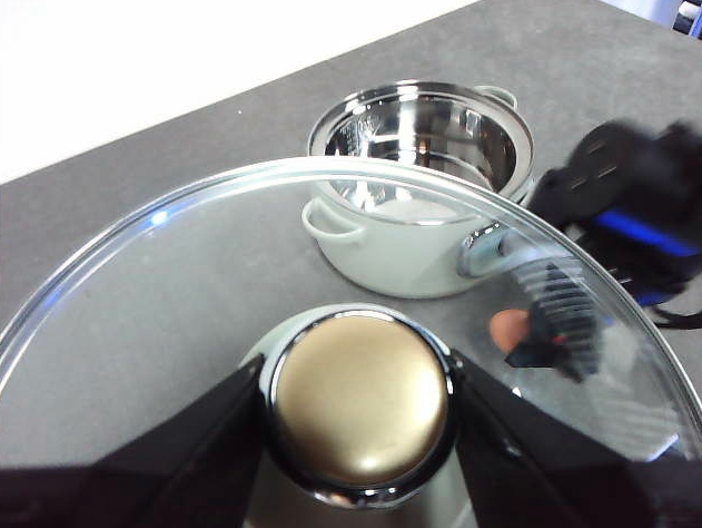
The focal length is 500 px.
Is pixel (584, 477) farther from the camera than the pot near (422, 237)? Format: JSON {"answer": false}
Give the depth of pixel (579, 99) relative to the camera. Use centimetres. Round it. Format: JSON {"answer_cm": 78}
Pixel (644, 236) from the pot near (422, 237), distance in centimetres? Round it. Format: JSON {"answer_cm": 19}
